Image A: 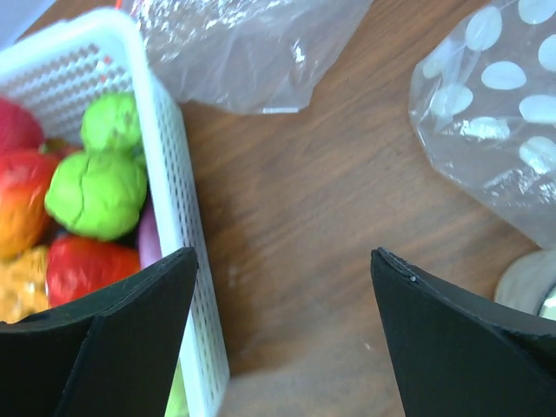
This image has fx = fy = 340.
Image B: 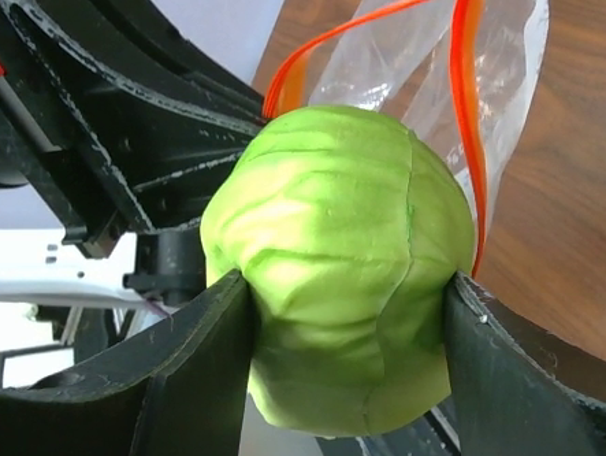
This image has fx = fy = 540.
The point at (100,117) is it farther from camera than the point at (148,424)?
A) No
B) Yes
B) Yes
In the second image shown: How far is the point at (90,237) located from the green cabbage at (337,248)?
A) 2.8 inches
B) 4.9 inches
B) 4.9 inches
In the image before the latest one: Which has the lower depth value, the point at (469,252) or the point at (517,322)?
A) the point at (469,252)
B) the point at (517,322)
B) the point at (517,322)
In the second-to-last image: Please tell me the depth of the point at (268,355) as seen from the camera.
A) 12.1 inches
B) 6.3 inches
A) 12.1 inches
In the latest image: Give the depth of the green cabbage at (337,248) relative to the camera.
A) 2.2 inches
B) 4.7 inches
B) 4.7 inches
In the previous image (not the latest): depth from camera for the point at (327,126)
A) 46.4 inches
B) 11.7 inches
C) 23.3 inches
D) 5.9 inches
B) 11.7 inches
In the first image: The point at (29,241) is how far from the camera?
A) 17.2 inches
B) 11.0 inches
B) 11.0 inches
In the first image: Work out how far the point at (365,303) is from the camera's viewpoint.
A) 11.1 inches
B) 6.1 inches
A) 11.1 inches
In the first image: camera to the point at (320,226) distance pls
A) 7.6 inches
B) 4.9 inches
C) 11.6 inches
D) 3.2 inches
C) 11.6 inches
